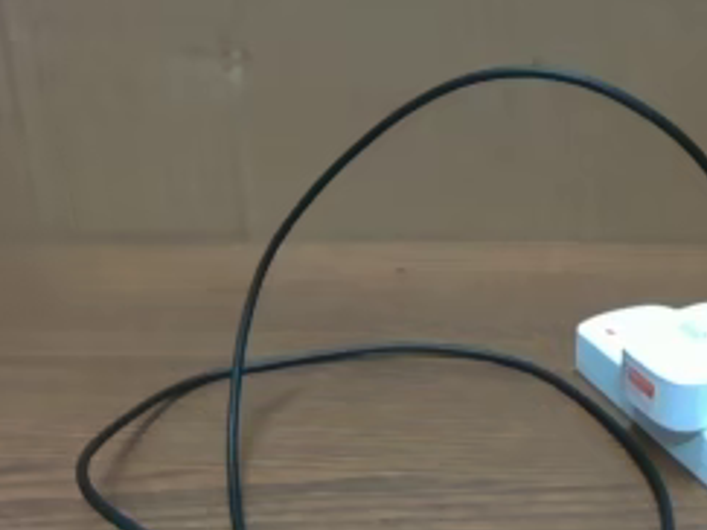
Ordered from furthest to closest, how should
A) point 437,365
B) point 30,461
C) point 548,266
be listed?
point 548,266, point 437,365, point 30,461

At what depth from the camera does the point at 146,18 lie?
61.3 centimetres

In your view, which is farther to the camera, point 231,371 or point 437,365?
point 437,365

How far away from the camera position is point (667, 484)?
38.9 centimetres

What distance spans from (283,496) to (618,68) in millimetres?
339

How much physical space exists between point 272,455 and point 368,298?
0.156 m

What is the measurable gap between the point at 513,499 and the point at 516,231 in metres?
0.271

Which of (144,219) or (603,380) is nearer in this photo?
(603,380)

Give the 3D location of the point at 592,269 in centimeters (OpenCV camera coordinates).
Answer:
(15.1, 0.3, 58.3)

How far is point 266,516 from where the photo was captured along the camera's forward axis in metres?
0.392

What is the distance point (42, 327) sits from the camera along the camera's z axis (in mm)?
558

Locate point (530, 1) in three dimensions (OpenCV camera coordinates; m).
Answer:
(0.109, -0.160, 0.568)

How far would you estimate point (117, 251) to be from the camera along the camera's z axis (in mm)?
650

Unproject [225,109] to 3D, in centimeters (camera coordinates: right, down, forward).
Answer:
(-8.2, -10.1, 62.9)

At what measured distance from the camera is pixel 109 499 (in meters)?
0.409

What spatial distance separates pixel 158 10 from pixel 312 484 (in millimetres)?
341

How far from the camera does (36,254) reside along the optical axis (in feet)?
2.140

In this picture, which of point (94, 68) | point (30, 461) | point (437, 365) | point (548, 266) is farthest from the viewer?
point (94, 68)

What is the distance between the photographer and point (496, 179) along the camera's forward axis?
616mm

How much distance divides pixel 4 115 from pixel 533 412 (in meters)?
0.417

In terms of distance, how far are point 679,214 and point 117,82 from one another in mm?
378

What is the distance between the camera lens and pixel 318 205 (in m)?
0.643

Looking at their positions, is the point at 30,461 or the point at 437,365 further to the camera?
the point at 437,365
